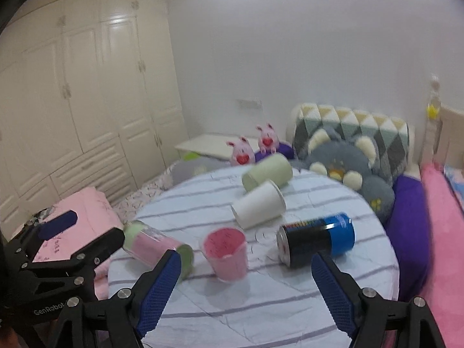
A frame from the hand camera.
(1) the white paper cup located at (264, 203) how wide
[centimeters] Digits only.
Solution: 6.2
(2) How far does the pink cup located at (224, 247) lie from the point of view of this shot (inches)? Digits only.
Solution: 11.0
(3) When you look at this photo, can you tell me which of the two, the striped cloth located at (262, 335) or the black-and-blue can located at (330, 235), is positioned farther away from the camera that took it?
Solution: black-and-blue can
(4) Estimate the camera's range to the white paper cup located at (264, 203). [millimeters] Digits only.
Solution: 354
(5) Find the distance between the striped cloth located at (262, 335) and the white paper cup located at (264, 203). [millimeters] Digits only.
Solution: 221
